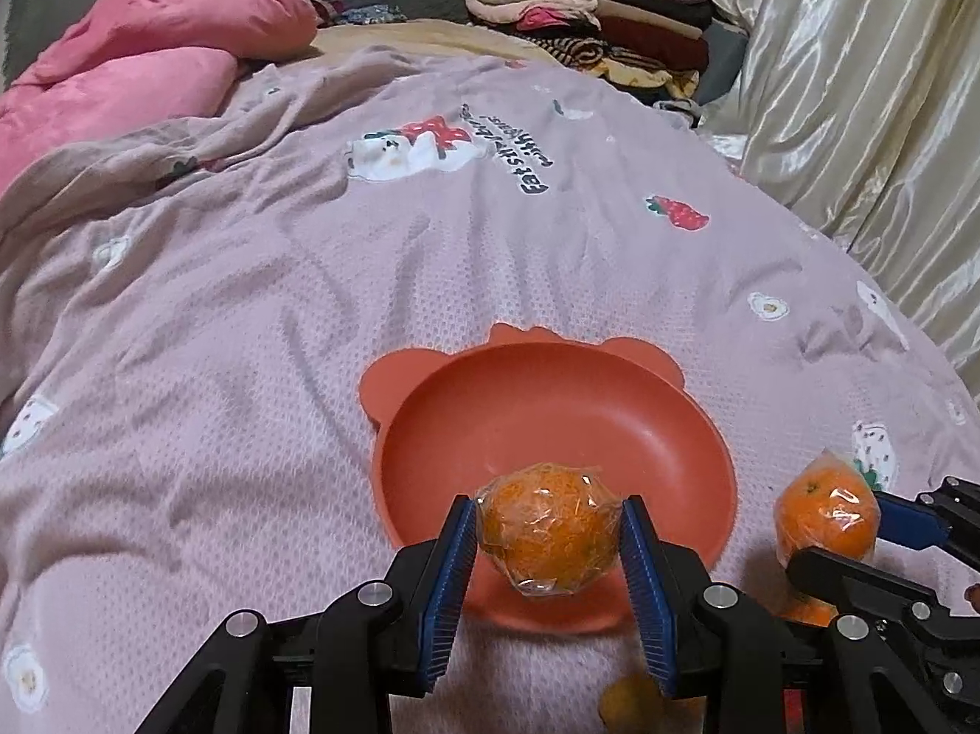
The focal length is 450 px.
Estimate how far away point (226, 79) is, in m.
0.423
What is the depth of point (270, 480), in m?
0.151
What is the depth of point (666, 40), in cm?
126.9
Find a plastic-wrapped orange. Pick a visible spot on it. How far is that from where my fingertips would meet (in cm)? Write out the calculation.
Where the fingertips would meet: pixel (544, 520), depth ≈ 13.1 cm
Plastic-wrapped orange: pixel (550, 541), depth ≈ 10.5 cm
Ahead = object depth - fingertip depth = 10.5 - 13.1 = -2.6 cm
Right of the fingertips ≈ 0.1 cm
Down from the fingertips ≈ -0.2 cm
Straight-line distance = √(ahead² + right² + down²) = √((-2.6)² + 0.1² + (-0.2)²) = 2.6 cm
